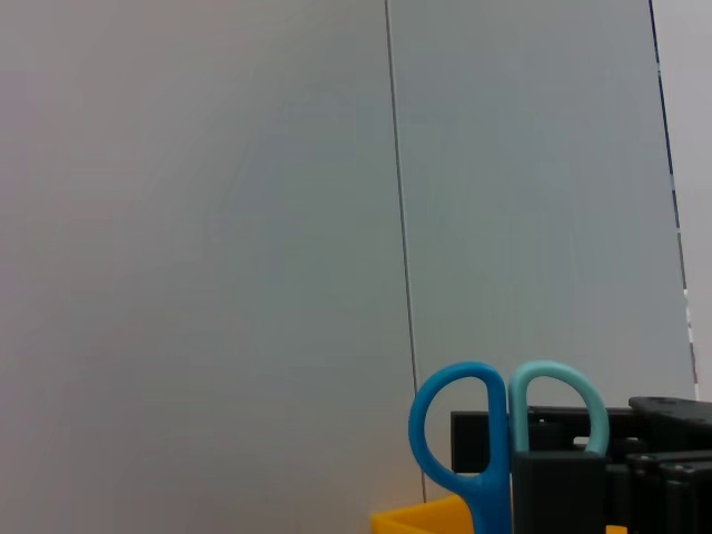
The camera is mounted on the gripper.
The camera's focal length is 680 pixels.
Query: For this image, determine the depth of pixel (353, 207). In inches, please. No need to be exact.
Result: 19 in
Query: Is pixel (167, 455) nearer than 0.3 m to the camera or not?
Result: no
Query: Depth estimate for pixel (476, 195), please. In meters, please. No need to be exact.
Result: 0.57 m
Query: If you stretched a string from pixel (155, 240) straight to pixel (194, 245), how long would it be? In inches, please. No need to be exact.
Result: 1 in
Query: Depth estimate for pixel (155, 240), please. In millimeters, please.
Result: 395 mm
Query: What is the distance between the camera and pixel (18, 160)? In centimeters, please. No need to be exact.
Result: 36 cm
